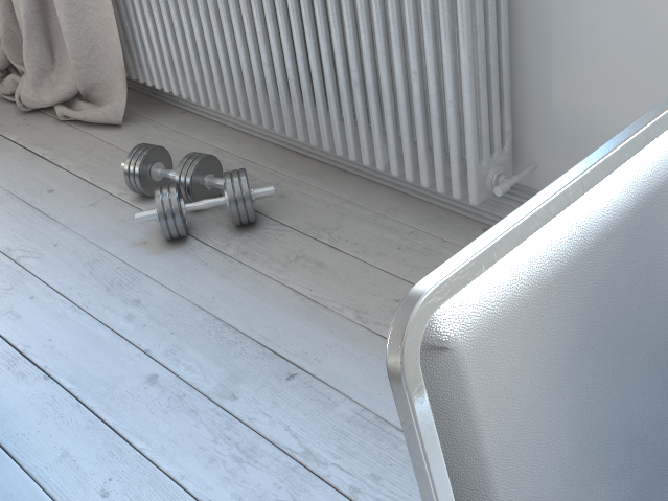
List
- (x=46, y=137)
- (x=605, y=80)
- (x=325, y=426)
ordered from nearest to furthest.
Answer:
(x=325, y=426)
(x=605, y=80)
(x=46, y=137)

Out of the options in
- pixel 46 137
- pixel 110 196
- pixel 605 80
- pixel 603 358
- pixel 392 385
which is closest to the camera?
pixel 392 385

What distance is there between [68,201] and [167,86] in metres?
0.45

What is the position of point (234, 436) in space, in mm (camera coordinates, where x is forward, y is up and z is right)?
(1587, -318, -170)

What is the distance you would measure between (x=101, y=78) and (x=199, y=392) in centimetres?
132

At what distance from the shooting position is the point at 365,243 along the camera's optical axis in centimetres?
202

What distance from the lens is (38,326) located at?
6.31ft

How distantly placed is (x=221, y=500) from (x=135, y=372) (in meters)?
0.38

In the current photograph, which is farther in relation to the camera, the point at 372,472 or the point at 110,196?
the point at 110,196

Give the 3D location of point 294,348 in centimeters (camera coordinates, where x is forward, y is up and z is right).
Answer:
(176, -19, -8)

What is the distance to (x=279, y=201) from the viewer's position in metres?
2.22

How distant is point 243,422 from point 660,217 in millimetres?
1069

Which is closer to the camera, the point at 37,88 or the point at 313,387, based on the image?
the point at 313,387

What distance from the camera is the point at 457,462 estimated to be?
57cm

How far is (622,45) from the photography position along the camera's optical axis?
1.63m

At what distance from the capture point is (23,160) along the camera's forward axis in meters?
2.60

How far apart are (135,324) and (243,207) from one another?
0.37m

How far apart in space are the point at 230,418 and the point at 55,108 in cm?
151

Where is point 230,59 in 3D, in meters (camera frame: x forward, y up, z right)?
(2.27, 0.47, -0.25)

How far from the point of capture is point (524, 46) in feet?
5.85

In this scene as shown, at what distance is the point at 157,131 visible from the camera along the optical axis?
8.65ft

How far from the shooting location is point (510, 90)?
1863 mm
